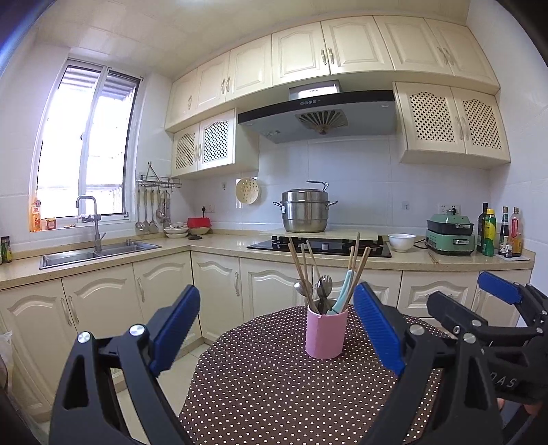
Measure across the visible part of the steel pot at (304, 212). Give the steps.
Actual size ≈ 28.9 cm
Opposite edges: (282, 221), (328, 200)
Apparent size = sqrt((328 - 282)^2 + (221 - 200)^2) = 51 px
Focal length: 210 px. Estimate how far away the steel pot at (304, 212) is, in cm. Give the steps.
Depth = focal length * actual size / apparent size = 210 * 28.9 / 51 = 119.0 cm
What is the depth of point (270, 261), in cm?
103.8
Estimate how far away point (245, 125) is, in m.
1.179
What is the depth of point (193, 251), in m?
1.292
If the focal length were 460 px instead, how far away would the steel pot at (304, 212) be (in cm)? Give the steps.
Depth = focal length * actual size / apparent size = 460 * 28.9 / 51 = 260.7 cm
